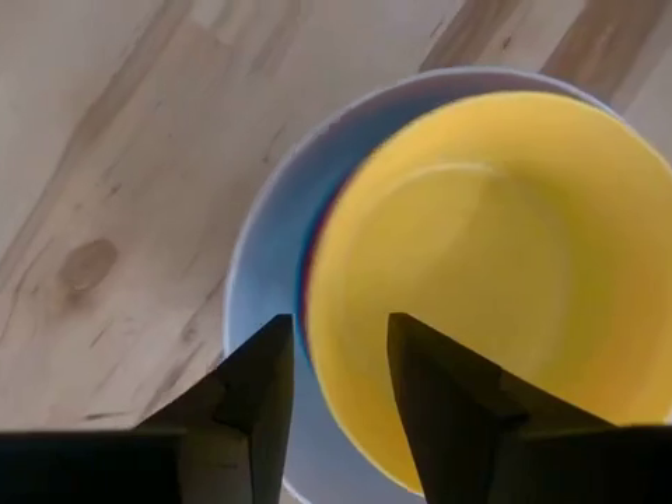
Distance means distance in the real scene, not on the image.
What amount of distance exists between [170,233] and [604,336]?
0.165m

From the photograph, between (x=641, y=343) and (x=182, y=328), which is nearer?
(x=641, y=343)

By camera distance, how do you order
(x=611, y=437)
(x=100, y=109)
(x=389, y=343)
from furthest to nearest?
(x=100, y=109) → (x=389, y=343) → (x=611, y=437)

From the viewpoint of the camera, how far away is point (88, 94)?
174mm

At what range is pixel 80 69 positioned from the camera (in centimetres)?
17.2

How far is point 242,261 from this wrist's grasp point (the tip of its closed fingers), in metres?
0.041

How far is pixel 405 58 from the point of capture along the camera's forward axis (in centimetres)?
19.5

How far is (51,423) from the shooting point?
0.606ft

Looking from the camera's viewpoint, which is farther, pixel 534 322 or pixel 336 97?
pixel 336 97

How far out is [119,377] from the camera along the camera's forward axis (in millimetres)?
188

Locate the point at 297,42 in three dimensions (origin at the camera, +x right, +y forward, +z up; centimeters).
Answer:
(-1.6, 18.6, 8.6)

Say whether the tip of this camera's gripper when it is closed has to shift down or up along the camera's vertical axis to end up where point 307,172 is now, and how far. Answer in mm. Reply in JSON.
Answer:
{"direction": "up", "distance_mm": 43}

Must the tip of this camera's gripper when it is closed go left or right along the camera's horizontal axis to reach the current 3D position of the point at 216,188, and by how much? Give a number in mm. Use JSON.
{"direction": "left", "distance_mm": 52}

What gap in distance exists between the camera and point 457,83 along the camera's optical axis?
0.470ft

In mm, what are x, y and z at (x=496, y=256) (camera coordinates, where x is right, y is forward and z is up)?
(55, 162, -2)

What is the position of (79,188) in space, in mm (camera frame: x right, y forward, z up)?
(-105, 177, 26)

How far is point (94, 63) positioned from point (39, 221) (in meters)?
0.067

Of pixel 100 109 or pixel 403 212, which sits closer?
pixel 403 212

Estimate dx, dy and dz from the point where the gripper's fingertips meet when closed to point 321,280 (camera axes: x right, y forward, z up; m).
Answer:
(-0.006, 0.014, 0.011)

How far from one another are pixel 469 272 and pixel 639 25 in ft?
0.486

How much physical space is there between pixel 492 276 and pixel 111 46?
0.558 ft

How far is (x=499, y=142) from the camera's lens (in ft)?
0.475

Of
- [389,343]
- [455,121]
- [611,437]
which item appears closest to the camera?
[611,437]

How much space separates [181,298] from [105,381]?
0.048 m

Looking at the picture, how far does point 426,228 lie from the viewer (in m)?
0.155

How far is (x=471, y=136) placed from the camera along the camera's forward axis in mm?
141

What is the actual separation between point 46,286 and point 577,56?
249mm
